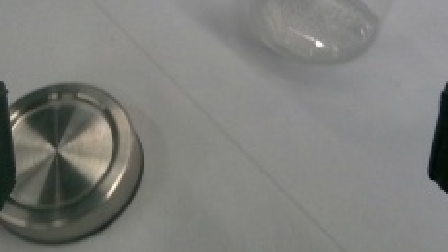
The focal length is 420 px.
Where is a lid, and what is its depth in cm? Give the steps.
Pixel: (68, 159)
Edges: (64, 243), (81, 83)
Apparent size = √((81 − 64)² + (243 − 83)²) = 161 px
True size ≈ 7.4 cm
Distance = focal length × true size ÷ apparent size = 420 × 7.4 ÷ 161 = 19.3 cm
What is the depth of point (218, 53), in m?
0.240
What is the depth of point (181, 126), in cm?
21.1
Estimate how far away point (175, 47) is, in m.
0.245
